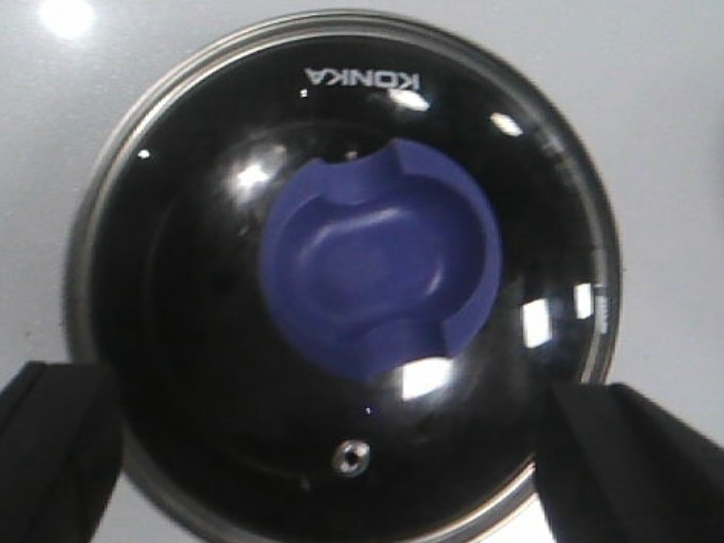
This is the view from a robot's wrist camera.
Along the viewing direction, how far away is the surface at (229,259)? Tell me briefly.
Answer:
The camera sees the surface at (229,259) at a depth of 22.1cm.
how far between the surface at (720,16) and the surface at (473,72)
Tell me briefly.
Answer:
The direct distance between the surface at (720,16) and the surface at (473,72) works out to 18.5cm.
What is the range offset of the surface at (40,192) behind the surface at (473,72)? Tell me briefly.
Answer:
Compared with the surface at (473,72), the surface at (40,192) is farther from the lens by 6.7cm.
